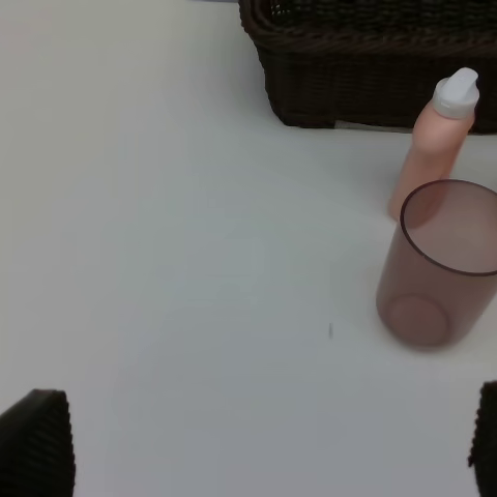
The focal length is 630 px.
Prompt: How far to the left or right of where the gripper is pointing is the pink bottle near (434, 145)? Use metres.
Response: right by 0.114 metres

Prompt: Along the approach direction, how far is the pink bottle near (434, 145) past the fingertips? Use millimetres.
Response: 302 millimetres

